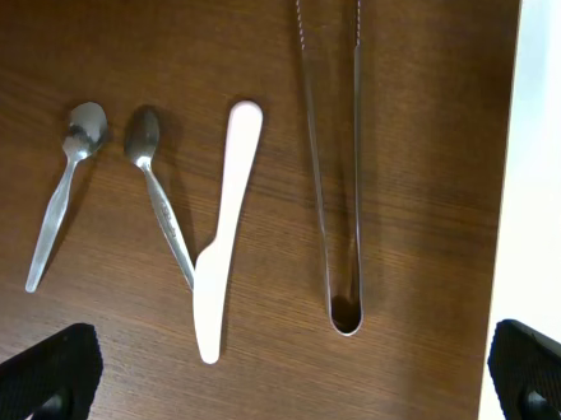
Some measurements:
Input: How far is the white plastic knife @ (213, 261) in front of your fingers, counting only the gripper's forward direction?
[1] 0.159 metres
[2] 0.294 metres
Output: [1] 0.159 metres
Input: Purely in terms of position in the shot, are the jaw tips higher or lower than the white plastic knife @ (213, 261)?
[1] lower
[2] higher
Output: [1] lower
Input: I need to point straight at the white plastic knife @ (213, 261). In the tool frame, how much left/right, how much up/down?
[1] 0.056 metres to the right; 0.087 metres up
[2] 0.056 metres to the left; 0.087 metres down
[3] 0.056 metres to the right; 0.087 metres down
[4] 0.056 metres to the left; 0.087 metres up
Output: [2] 0.056 metres to the left; 0.087 metres down
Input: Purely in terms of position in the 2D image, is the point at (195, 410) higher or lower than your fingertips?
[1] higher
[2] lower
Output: [2] lower
